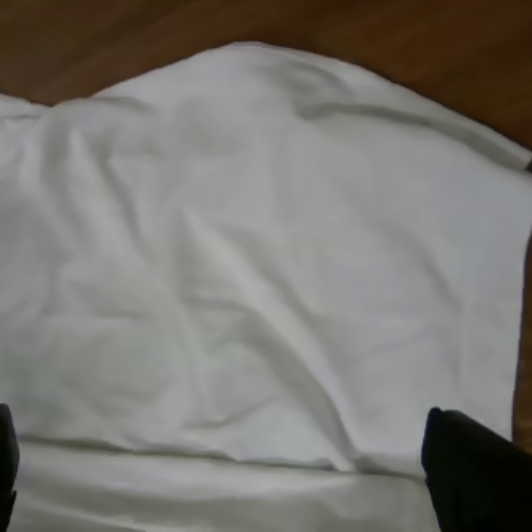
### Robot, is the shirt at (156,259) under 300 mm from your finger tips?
Yes

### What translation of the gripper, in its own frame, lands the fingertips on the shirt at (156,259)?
Left 47 mm, down 72 mm, forward 214 mm

